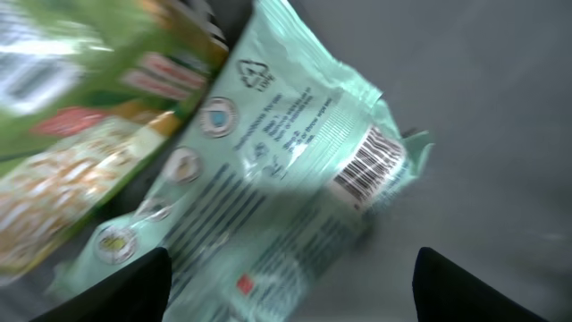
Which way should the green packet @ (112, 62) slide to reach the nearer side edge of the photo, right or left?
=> left
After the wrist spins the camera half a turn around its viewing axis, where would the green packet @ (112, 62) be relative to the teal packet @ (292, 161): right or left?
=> right
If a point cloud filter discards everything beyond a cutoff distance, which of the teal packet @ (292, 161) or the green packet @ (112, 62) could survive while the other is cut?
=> the green packet
